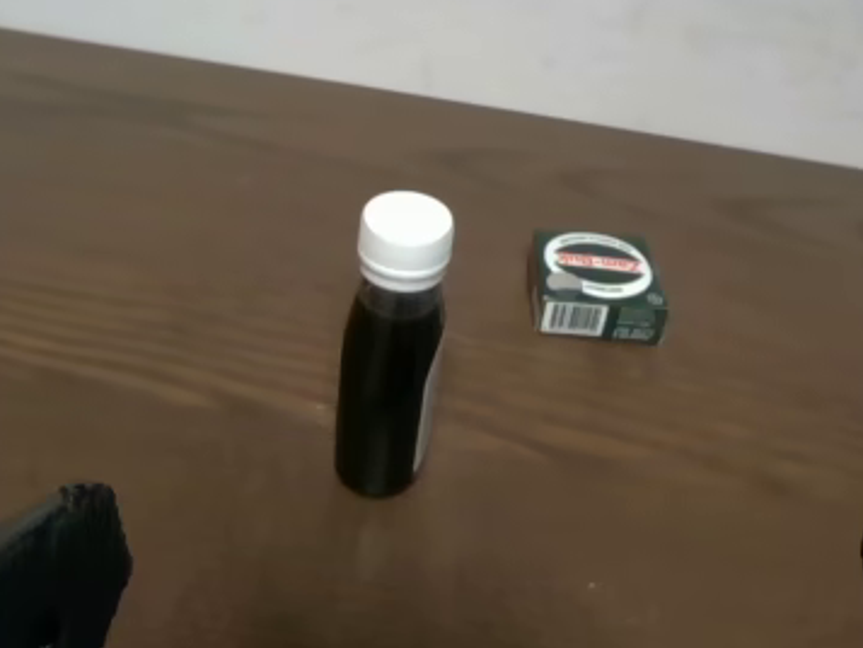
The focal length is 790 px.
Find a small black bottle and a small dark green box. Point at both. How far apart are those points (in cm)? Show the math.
Small black bottle: pixel (392, 337), depth ≈ 25.8 cm
Small dark green box: pixel (598, 293), depth ≈ 37.9 cm
Gap across the image ≈ 8.6 cm
Depth gap = 37.9 - 25.8 = 12.1 cm
Distance = √(gap across the image² + depth gap²) = √(8.6² + 12.1²) = 14.8 cm
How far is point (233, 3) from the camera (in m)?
0.583
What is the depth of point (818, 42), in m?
0.564
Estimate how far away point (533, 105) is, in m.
0.607
